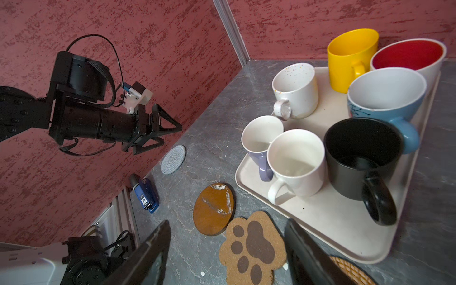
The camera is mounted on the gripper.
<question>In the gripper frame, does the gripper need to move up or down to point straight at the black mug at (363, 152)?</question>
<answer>down</answer>
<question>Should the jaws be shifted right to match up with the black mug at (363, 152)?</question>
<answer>yes</answer>
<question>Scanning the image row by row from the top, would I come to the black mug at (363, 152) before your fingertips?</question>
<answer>yes</answer>
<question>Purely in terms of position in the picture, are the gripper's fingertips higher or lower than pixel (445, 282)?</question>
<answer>higher</answer>
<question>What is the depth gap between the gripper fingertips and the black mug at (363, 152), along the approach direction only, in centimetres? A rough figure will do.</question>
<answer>17 centimetres</answer>
